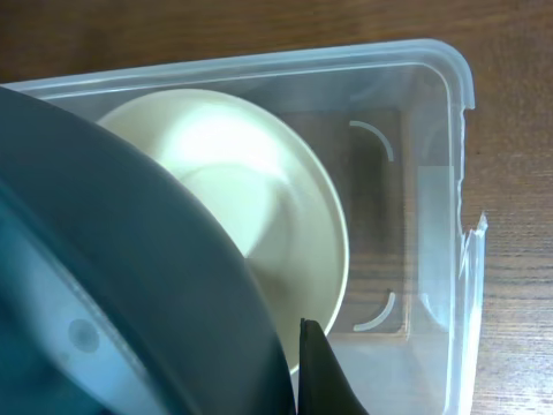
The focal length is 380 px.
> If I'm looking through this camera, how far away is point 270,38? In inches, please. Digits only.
10
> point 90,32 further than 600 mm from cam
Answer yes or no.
no
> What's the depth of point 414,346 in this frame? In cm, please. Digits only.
26
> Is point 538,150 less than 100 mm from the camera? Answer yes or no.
no
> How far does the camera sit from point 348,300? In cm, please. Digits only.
27
